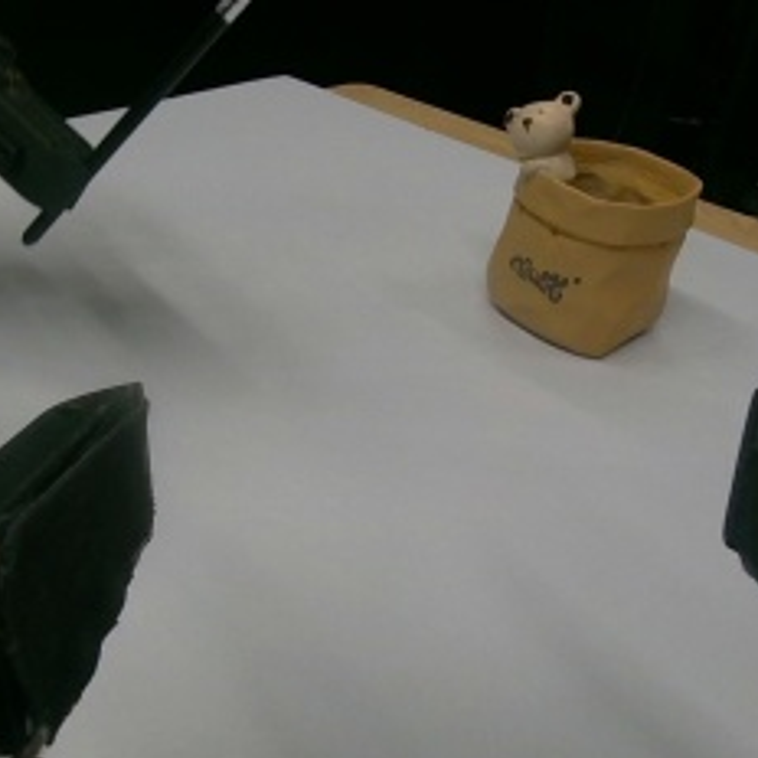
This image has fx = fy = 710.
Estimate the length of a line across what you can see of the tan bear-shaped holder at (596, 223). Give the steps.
Physical size ≈ 9.8 cm
Opposite edges: (543, 338), (607, 146)
Apparent size = √((607 − 543)² + (338 − 146)²) = 202 px
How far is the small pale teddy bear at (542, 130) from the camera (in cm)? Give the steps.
Physical size ≈ 2.8 cm
Opposite edges: (542, 102), (542, 171)
Apparent size = 171 − 102 = 69 px
Depth = focal length × physical size ÷ apparent size = 710 × 2.8 ÷ 69 = 28.8 cm
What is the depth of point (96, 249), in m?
0.401
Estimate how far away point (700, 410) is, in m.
0.303
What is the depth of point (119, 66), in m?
1.095
